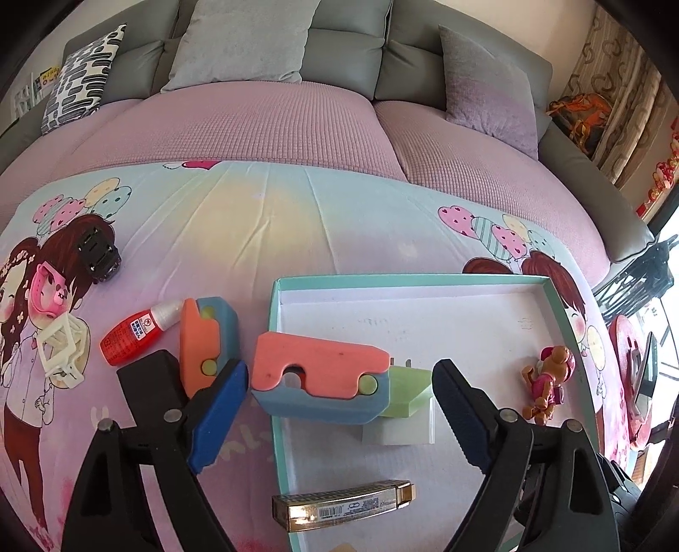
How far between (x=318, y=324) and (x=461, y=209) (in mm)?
250

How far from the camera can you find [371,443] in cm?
12.6

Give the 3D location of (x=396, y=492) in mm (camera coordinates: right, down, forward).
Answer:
(32, 110, 110)

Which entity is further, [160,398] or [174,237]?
[174,237]

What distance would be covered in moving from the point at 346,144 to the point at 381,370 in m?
0.358

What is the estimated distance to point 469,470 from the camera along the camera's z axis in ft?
0.453

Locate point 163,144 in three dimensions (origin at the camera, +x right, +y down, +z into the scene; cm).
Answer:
(-27.7, -23.5, 29.4)

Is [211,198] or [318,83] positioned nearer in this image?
[211,198]

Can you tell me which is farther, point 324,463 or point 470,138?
point 470,138

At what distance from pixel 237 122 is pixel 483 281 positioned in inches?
16.68

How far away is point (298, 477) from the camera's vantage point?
126 millimetres

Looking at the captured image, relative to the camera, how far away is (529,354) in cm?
19.9

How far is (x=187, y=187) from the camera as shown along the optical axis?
23.4 centimetres

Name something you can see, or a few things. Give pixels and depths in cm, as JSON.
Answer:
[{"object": "orange-and-blue block", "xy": [320, 391], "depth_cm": 11.4}, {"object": "teal tray", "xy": [555, 306], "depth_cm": 21.4}, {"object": "bed", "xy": [263, 221], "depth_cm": 22.4}, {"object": "white charger", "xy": [398, 429], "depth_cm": 12.7}]

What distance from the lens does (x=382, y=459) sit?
5.47 inches

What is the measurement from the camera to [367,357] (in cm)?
12.8

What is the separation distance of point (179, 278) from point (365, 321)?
0.150m

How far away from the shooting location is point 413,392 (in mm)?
128
